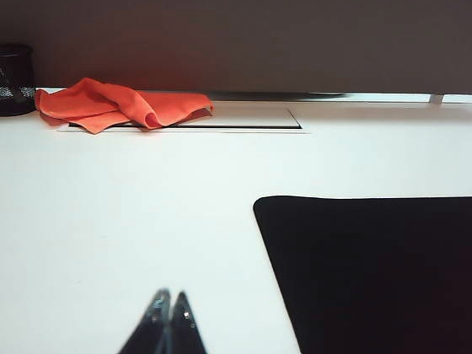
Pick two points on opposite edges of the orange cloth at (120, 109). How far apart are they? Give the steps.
Real span: about 26.5 cm
Edge pixels: (35, 97), (193, 120)
Apparent span = sqrt((193 - 35)^2 + (120 - 97)^2) = 160 px
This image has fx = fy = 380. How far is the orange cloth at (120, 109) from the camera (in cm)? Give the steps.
Depth = focal length * real span / apparent span = 380 * 26.5 / 160 = 62.9 cm
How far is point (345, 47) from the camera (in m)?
0.686
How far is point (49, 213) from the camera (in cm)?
39.6
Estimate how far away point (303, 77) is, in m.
0.711
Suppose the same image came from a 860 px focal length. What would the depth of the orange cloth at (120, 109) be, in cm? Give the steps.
Depth = focal length * real span / apparent span = 860 * 26.5 / 160 = 142.4 cm
